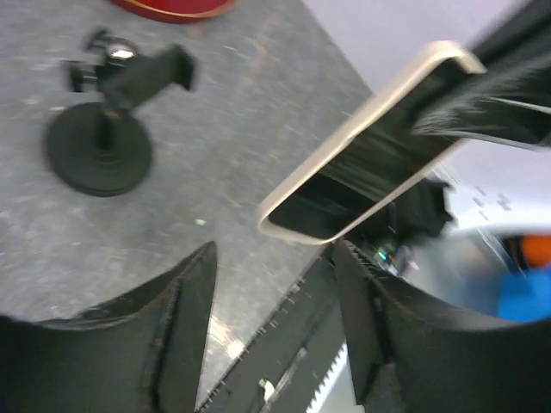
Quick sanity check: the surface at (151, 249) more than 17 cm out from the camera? Yes.
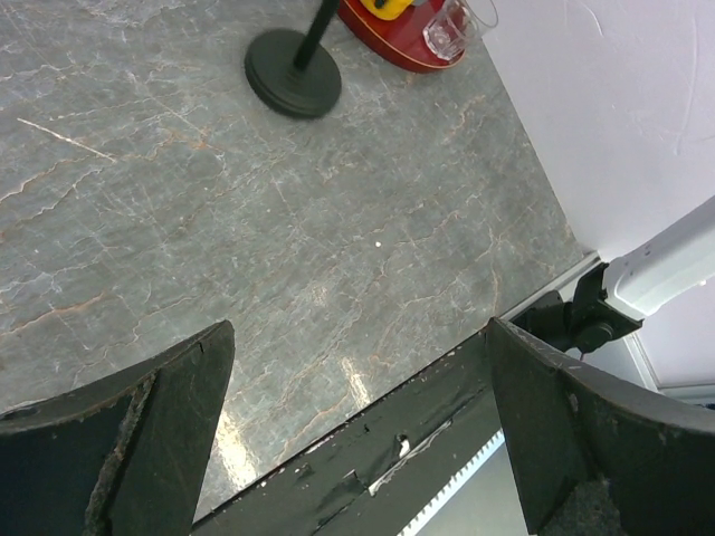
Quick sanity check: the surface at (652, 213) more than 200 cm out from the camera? No.
